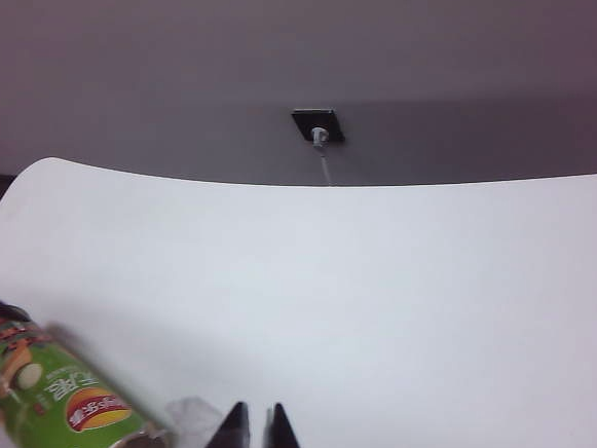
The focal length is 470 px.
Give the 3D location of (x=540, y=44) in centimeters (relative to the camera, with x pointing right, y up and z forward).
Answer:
(31.9, 23.6, 61.8)

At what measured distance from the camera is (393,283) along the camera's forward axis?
358mm

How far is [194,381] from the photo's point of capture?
1.224ft

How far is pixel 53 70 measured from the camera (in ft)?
3.329

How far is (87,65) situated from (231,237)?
2.360 feet

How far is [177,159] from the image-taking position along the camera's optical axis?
1.209 meters

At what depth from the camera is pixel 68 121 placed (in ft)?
3.955

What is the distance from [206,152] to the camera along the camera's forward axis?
113.5 centimetres

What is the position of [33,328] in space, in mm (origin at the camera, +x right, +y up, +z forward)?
(-223, -88, 396)

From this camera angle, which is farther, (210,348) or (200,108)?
(200,108)

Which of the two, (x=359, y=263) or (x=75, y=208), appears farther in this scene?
(x=75, y=208)

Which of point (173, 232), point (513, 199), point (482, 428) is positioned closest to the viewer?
point (482, 428)

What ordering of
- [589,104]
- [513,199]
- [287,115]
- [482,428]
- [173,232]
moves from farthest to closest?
[287,115], [589,104], [173,232], [513,199], [482,428]

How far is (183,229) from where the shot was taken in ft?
1.534

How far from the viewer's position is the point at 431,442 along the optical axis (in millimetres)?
294

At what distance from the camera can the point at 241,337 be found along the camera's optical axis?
380 millimetres

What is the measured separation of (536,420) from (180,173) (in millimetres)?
1122

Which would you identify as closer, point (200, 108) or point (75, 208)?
point (75, 208)

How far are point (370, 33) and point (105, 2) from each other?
44.4cm

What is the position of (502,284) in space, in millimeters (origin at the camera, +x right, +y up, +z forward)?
(144, -42, 328)

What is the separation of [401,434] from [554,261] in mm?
157

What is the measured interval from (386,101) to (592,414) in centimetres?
61.0

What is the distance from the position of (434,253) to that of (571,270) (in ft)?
0.300
